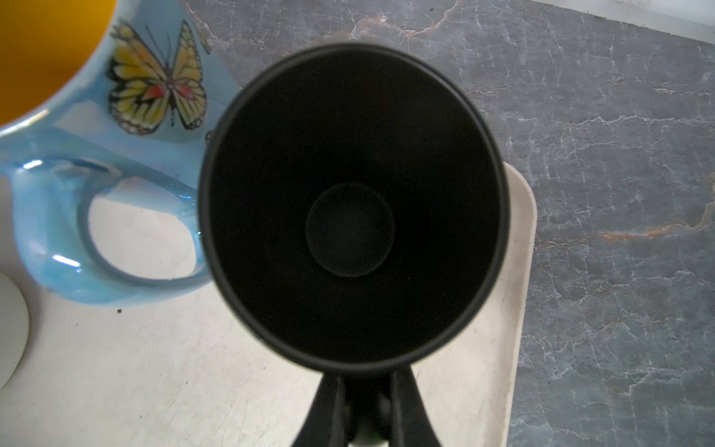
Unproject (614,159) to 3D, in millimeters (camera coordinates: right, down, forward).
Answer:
(188, -39, 192)

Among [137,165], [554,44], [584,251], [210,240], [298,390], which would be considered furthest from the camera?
[554,44]

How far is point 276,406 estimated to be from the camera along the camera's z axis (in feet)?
0.511

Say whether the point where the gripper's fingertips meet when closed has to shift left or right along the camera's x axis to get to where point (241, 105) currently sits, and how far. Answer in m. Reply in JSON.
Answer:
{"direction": "left", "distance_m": 0.034}

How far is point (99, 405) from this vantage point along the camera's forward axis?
0.503 ft

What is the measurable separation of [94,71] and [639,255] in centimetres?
29.6

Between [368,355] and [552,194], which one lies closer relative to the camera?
[368,355]

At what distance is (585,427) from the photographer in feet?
0.529

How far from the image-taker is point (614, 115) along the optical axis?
0.198m

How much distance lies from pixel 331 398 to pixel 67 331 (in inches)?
8.06

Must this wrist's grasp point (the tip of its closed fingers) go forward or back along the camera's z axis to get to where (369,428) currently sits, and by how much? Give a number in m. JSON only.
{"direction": "back", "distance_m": 0.035}

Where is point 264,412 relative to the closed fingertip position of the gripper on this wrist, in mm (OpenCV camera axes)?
(-62, 63, 61)

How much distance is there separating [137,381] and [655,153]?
1.285 ft

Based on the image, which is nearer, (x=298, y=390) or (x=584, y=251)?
(x=298, y=390)

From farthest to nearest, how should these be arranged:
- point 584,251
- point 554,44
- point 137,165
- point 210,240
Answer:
1. point 554,44
2. point 584,251
3. point 137,165
4. point 210,240

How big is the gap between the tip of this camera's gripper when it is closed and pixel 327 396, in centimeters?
3.1

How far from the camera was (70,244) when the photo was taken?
0.237 feet

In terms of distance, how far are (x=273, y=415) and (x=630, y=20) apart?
40.7cm

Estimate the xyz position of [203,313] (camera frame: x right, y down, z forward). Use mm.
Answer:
(-106, 60, 163)

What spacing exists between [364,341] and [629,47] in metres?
0.304

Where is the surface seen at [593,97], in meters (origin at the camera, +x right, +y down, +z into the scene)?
(0.179, -0.087, 0.200)

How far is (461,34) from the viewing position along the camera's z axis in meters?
0.206

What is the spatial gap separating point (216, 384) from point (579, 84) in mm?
331

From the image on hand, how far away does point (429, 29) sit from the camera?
0.674 ft

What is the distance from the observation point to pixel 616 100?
0.200 meters

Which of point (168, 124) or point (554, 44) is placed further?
point (554, 44)

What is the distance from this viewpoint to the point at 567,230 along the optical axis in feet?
0.596
